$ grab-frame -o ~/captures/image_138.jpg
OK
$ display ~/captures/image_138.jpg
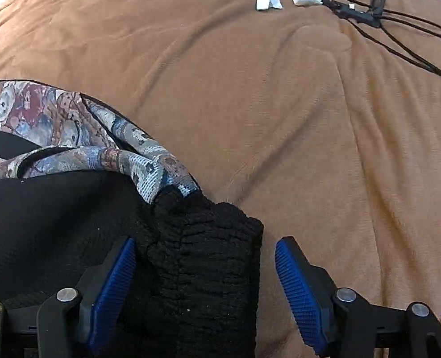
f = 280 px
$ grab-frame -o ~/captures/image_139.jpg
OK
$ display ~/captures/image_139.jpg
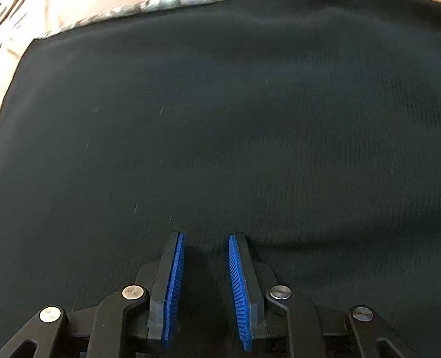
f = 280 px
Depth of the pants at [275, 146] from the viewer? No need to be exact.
approximately 133 millimetres
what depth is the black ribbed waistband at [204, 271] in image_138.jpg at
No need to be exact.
approximately 129 millimetres
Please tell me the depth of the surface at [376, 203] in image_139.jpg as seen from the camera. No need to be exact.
approximately 111 millimetres
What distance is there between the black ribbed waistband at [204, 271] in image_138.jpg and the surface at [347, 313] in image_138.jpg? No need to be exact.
approximately 76 millimetres
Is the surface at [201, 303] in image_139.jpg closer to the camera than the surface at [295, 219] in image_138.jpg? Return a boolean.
true
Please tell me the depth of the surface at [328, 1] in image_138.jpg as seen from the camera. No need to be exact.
approximately 314 millimetres
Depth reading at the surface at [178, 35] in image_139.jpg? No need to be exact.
approximately 177 millimetres
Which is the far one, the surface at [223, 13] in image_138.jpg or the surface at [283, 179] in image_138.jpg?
the surface at [223, 13] in image_138.jpg
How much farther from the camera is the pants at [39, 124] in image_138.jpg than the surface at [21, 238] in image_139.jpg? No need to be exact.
55 millimetres
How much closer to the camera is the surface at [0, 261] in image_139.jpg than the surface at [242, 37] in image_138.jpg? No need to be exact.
120 millimetres
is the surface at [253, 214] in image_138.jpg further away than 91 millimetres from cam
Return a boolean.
true
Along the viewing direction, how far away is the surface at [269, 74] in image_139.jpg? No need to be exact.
approximately 148 millimetres
